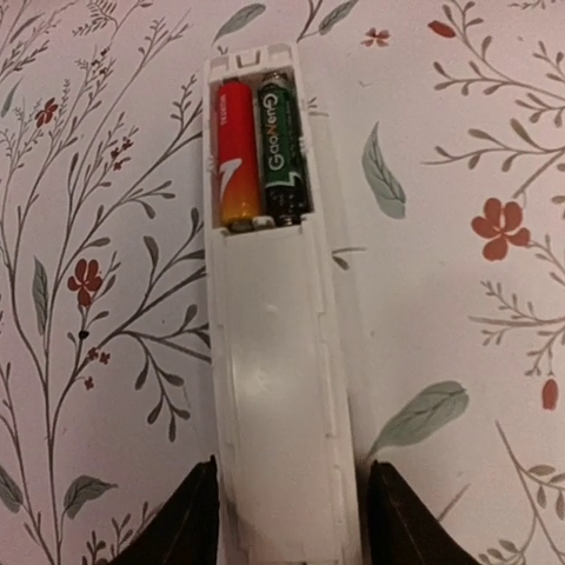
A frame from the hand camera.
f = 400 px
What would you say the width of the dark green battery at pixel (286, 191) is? 1.0 cm.
